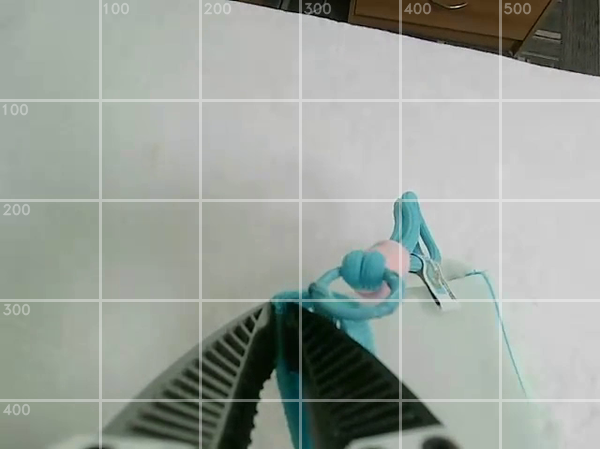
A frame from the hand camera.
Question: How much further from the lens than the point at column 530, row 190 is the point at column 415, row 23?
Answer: 82.5 cm

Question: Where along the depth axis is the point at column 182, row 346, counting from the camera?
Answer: 26.2 cm

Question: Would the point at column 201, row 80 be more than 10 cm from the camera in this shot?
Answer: Yes

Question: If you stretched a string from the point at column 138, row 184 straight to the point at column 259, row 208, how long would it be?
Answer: 8.5 cm

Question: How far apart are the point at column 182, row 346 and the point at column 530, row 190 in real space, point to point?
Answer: 25.4 cm

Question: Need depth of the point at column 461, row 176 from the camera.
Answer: 29.6 cm

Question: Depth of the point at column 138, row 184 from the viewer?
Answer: 29.3 cm

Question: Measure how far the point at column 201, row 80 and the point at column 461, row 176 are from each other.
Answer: 20.2 cm

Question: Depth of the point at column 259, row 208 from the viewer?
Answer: 28.9 cm

